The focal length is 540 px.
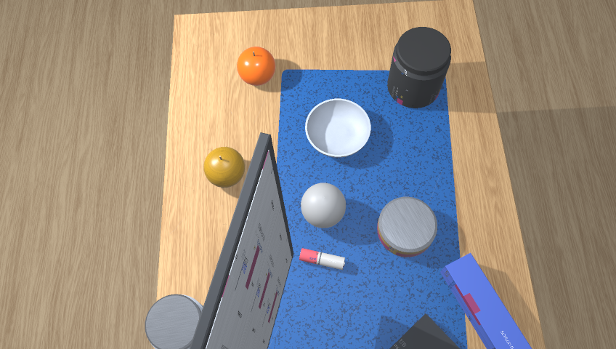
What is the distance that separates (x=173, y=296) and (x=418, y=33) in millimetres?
520

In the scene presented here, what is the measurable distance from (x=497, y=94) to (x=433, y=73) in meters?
1.042

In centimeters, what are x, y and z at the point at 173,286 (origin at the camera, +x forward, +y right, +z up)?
(79.8, -19.7, -16.4)

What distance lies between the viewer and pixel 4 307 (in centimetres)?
153.2

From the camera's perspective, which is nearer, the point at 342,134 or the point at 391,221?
the point at 391,221

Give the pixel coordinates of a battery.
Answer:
(322, 259)

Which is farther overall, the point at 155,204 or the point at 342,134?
the point at 155,204

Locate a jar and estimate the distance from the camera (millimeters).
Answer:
(173, 321), 667 millimeters

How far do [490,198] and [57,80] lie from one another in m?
1.537

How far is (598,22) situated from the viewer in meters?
1.862

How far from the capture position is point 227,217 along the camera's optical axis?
83.8 cm

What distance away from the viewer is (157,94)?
70.68 inches

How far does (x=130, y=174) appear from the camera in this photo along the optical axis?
168.3 centimetres

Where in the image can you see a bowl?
[338,128]

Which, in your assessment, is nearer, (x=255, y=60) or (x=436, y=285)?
(x=436, y=285)

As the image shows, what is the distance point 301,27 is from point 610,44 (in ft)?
4.405

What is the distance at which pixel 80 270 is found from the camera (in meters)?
1.569

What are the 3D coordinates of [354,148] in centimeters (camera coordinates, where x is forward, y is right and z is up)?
(86.5, 7.3, 4.1)

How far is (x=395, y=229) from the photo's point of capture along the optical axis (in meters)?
0.786

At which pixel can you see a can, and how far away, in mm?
(407, 227), 787 mm

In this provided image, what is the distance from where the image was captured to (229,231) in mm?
369
